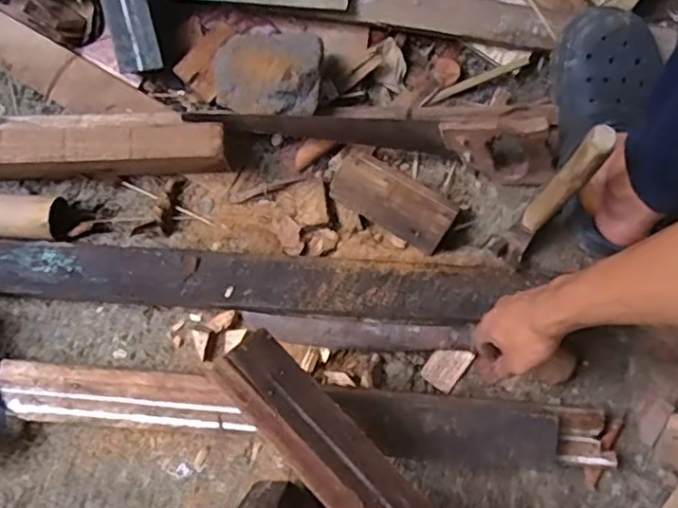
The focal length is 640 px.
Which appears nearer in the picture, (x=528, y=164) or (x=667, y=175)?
(x=667, y=175)

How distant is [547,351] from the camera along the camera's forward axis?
549 mm

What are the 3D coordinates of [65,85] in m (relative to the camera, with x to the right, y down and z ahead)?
(-0.319, -0.197, 0.769)

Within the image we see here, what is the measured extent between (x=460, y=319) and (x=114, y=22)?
1.631 ft

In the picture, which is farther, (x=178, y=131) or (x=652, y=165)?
(x=178, y=131)

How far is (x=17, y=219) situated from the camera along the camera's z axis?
71.8 centimetres

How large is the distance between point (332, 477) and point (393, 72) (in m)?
0.468

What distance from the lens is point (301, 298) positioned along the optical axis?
2.266ft

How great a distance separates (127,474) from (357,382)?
0.268 meters

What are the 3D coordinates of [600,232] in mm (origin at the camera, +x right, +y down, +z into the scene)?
(286, -23, 692)

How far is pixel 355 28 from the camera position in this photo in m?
0.755

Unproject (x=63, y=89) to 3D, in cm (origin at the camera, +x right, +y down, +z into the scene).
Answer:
(-32.3, -19.3, 77.2)

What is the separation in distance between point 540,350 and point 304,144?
36.6 centimetres

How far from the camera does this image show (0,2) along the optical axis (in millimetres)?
778

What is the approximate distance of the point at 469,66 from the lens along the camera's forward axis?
778mm

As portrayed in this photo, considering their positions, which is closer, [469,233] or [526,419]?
[526,419]

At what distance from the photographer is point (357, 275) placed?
69.5 centimetres

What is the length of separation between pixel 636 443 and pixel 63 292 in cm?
65.4

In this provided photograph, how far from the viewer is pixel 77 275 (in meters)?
0.700

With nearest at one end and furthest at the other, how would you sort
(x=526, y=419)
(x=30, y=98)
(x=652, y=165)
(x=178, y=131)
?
1. (x=652, y=165)
2. (x=526, y=419)
3. (x=178, y=131)
4. (x=30, y=98)

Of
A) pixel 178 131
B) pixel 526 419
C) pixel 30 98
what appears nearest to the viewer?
pixel 526 419

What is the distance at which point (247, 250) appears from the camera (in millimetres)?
743

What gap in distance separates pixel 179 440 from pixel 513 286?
1.311 ft
